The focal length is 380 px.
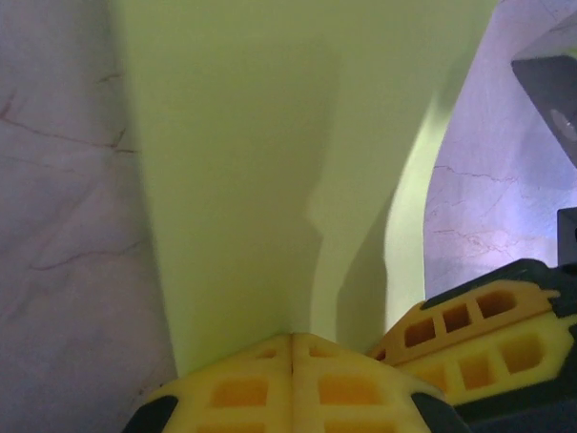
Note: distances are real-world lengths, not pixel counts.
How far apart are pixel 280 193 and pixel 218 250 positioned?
1.9 centimetres

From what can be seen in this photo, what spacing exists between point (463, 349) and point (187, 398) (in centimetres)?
7.0

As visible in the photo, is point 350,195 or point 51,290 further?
point 350,195

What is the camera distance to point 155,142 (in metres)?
0.064

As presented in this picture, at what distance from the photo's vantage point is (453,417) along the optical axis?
0.188ft

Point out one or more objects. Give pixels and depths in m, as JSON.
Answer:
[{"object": "paper", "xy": [247, 154], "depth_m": 0.077}]

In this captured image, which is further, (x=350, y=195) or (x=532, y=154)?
(x=532, y=154)

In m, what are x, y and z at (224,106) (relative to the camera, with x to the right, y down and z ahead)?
(-0.012, -0.021, 0.072)

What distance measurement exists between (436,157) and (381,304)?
0.177 ft

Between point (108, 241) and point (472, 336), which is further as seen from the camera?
point (472, 336)

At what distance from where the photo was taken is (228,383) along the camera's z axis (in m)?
0.071

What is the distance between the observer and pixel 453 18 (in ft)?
0.400

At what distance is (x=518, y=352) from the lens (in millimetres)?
89

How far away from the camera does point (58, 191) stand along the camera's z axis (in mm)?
55

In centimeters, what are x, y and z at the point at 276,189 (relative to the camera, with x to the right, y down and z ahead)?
(-0.3, -0.6, 8.4)

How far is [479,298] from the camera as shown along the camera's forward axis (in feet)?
0.355

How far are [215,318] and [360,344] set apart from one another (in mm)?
57

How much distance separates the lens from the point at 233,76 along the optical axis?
2.83 inches
